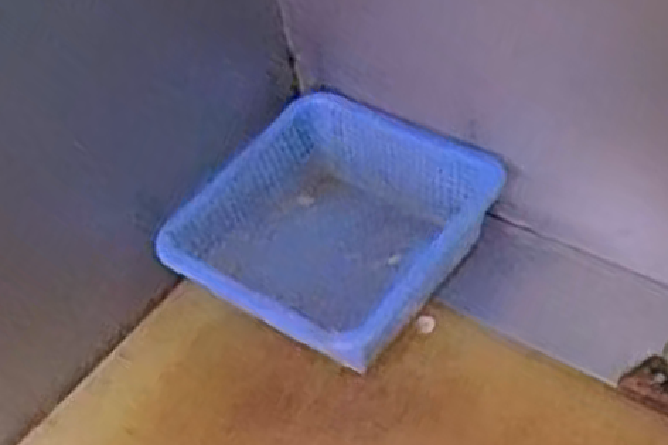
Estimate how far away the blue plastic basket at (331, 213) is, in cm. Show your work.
Opposite edges: (233, 156), (447, 279)
Actual size ≈ 16.7 cm
Size in pixels = √((447 - 233)² + (279 - 156)²) = 247 px
Focal length ≈ 1090 px
Depth = focal length · actual size / size in pixels = 1090 · 16.7 / 247 = 73.7 cm
